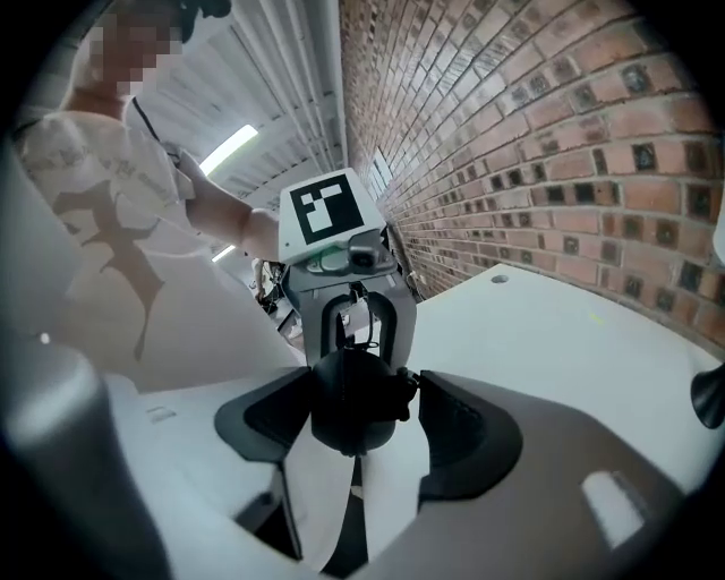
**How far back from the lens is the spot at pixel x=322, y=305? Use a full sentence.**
From where the picture was taken, the spot at pixel x=322, y=305 is about 0.153 m away.

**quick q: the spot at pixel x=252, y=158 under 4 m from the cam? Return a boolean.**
true

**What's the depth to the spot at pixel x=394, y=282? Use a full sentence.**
The distance between the lens and the spot at pixel x=394, y=282 is 0.155 m.

